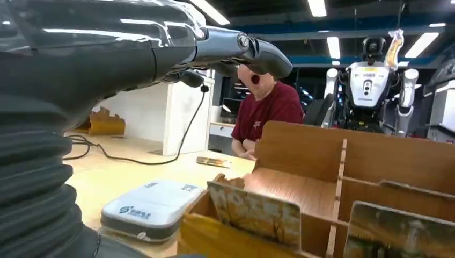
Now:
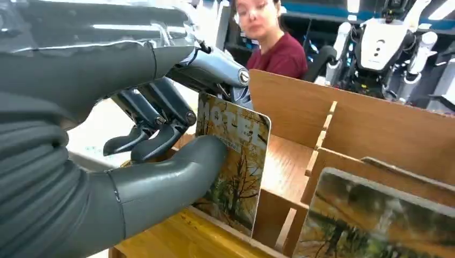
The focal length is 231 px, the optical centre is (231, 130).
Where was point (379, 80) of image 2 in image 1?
[374, 116]
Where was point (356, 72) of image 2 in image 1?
[351, 111]
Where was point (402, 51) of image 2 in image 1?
[389, 88]
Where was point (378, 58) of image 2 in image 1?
[368, 96]
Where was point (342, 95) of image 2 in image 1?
[349, 134]
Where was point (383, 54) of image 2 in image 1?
[373, 92]
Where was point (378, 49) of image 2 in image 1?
[366, 88]
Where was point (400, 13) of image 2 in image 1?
[378, 55]
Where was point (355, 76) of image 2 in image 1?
[350, 115]
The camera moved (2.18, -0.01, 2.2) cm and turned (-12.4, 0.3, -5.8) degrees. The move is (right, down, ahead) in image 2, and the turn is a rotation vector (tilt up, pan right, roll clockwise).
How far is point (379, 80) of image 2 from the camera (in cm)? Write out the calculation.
In image 1: (374, 116)
Lens distortion: small
Corrected for the turn = (374, 116) rotated by (12.4, -0.3, 5.8) degrees = (380, 80)
Shift in x = 380 - 379 = 1 px, too small to triangulate
Depth by eye ≈ 179.1 cm
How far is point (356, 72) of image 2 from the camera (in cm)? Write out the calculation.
In image 1: (351, 111)
Lens distortion: small
Corrected for the turn = (351, 111) rotated by (12.4, -0.3, 5.8) degrees = (358, 72)
Shift in x = 358 - 356 = 2 px, too small to triangulate
Depth by eye ≈ 183.5 cm
